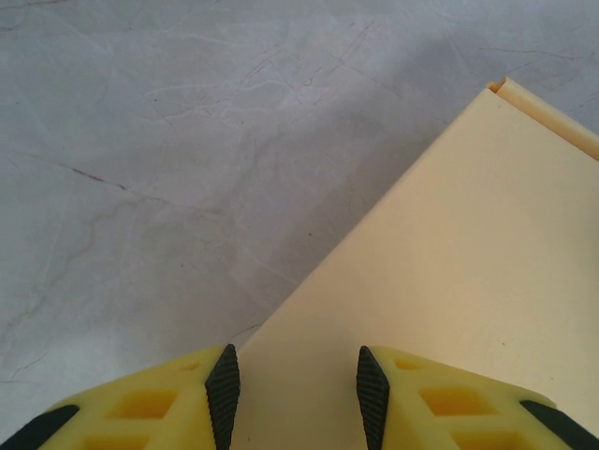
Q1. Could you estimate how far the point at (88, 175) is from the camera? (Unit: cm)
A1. The point at (88, 175) sits about 12.1 cm away.

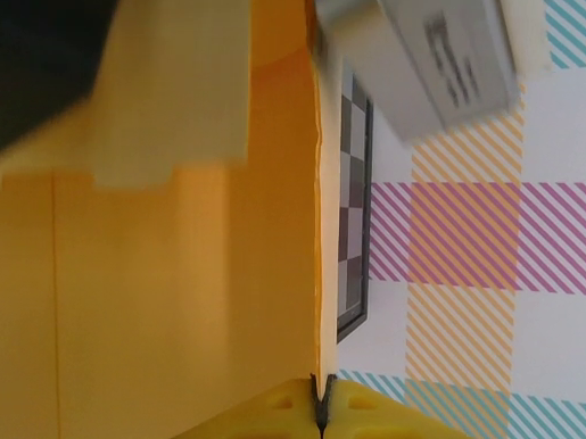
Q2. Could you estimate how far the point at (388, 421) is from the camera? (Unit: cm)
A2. The point at (388, 421) sits about 6.9 cm away.

